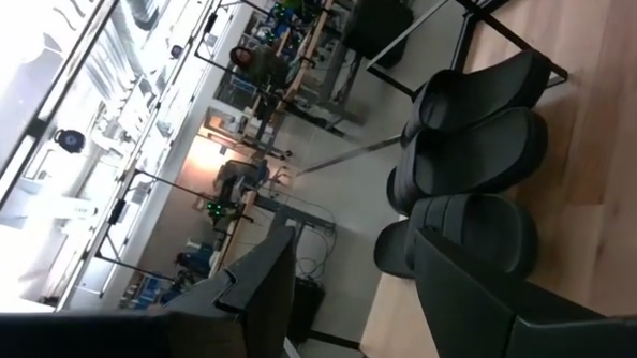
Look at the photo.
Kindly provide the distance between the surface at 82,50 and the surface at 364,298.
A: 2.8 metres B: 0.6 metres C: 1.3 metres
A
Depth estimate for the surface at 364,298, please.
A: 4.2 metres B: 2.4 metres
B
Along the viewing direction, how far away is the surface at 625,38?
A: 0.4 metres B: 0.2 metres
A
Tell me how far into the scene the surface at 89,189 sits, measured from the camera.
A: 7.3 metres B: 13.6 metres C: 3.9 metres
C
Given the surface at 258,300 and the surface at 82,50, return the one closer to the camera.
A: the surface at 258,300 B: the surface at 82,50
A
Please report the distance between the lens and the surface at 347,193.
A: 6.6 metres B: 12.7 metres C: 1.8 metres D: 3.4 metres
D
